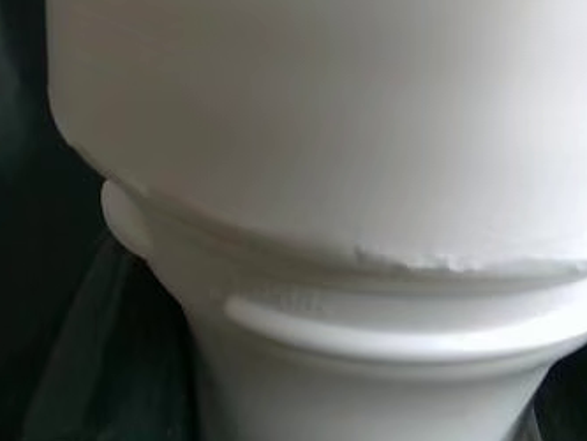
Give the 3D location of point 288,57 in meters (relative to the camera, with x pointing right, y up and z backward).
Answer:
(0.000, 0.014, -0.060)

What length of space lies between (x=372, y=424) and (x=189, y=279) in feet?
0.063

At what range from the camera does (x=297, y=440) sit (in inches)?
2.51

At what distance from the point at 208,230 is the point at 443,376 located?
2.1cm

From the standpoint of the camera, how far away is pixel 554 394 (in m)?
0.067

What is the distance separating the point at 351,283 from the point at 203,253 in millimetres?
12

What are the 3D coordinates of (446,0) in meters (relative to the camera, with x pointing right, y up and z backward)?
(0.012, 0.017, -0.056)

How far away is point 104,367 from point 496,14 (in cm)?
4.1

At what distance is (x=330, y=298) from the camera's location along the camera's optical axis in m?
0.055

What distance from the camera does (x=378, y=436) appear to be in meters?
0.062

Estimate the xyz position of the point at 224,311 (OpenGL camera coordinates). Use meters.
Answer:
(-0.005, -0.007, -0.058)

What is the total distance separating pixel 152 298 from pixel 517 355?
0.031 metres

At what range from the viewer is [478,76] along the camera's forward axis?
5.7 centimetres

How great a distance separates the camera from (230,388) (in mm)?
65

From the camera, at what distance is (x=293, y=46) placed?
5.9cm

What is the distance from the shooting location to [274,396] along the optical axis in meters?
0.061

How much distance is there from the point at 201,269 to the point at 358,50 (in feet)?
0.071

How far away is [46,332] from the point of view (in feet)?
0.211
